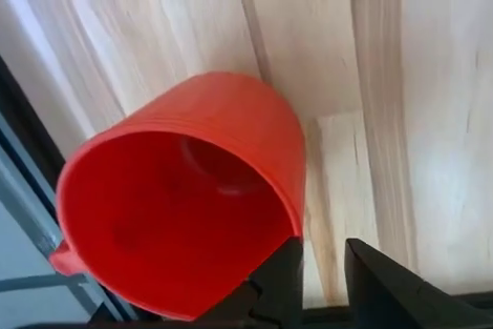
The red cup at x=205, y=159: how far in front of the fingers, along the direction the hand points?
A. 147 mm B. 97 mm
B.
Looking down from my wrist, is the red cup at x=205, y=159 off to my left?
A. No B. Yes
B.
